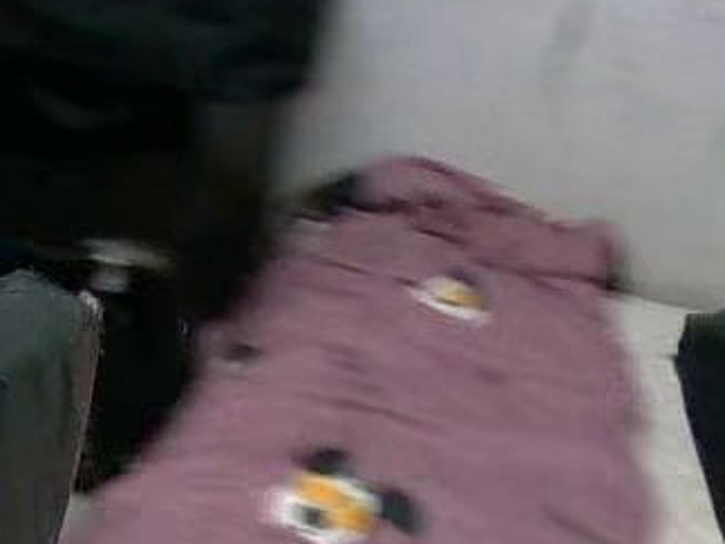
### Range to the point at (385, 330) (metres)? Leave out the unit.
1.006

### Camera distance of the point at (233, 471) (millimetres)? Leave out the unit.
755

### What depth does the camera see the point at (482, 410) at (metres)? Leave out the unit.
0.900

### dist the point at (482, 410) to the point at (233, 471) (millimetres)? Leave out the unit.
270

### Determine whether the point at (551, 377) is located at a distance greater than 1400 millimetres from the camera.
nope

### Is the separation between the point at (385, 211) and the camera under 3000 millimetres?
yep

